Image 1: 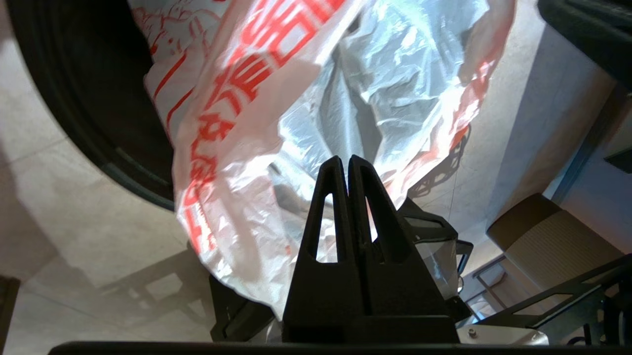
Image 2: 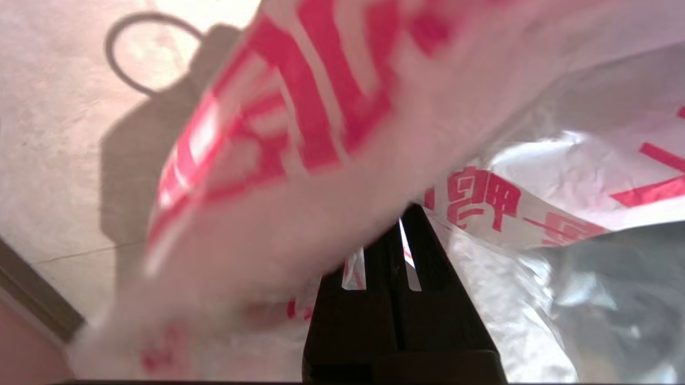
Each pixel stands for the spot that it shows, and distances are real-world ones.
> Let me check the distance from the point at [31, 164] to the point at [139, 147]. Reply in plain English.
The distance separating the point at [31, 164] and the point at [139, 147] is roughly 12.0 cm.
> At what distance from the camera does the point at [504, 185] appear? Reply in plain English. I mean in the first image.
The distance between the camera and the point at [504, 185] comes out to 104.7 cm.
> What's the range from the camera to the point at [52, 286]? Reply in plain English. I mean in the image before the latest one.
The distance from the camera to the point at [52, 286] is 55.6 cm.
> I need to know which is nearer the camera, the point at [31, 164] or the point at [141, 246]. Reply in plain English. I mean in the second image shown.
In the depth comparison of the point at [31, 164] and the point at [141, 246], the closer one is the point at [31, 164].
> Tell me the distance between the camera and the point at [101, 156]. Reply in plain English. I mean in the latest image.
Looking through the camera, the point at [101, 156] is about 36.7 cm away.
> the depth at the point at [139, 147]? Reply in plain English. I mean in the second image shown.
Looking through the camera, the point at [139, 147] is about 36.1 cm away.
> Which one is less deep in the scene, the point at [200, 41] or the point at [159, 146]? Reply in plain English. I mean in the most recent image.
Measured from the camera, the closer of the point at [200, 41] and the point at [159, 146] is the point at [200, 41].
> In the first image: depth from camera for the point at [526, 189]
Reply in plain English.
From the lens, the point at [526, 189] is about 113.7 cm away.
